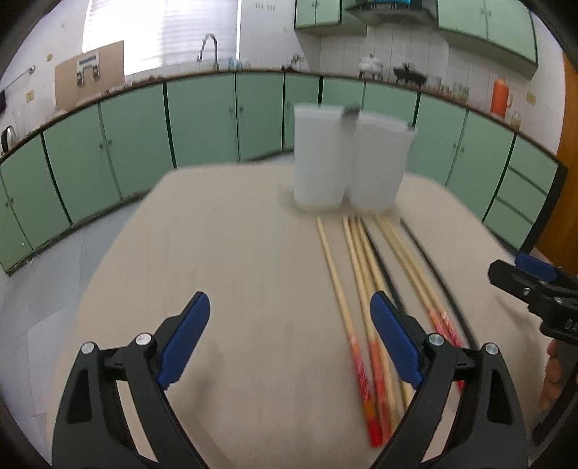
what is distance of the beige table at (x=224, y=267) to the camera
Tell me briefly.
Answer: 19.5 cm from the camera.
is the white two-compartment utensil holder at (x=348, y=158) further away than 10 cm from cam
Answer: yep
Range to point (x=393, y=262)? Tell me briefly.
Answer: 20.7 cm from the camera.
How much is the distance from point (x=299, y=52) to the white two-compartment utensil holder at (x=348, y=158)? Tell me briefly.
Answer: Estimated: 256.6 cm.
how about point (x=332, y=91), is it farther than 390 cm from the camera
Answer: nope
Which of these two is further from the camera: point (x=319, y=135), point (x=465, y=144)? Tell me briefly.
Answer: My answer is point (x=465, y=144).
